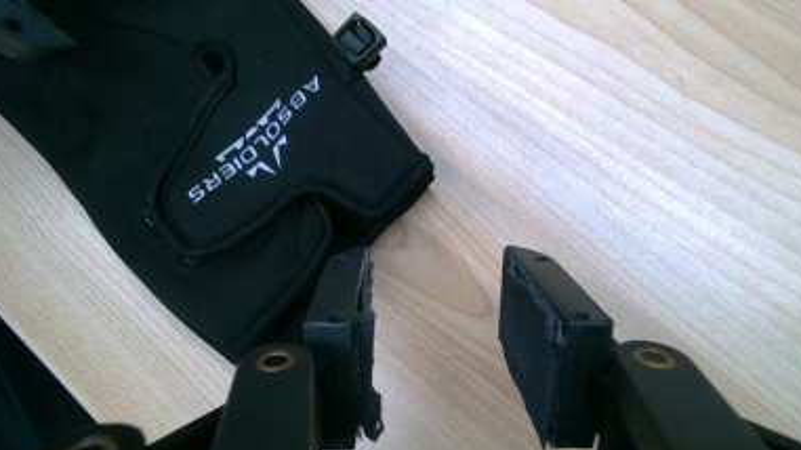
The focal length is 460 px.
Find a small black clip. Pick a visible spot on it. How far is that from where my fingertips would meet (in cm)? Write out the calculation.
Where the fingertips would meet: pixel (434, 278), depth ≈ 11.2 cm
Small black clip: pixel (358, 41), depth ≈ 13.5 cm
Forward = object depth − fingertip depth = 13.5 − 11.2 = 2.3 cm
Right of the fingertips ≈ -2.1 cm
Down from the fingertips ≈ -6.9 cm
Distance = √(forward² + right² + down²) = √(2.3² + (-2.1)² + (-6.9)²) = 7.6 cm
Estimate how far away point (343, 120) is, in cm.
13.2
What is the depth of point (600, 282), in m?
0.149
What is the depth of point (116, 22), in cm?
14.9
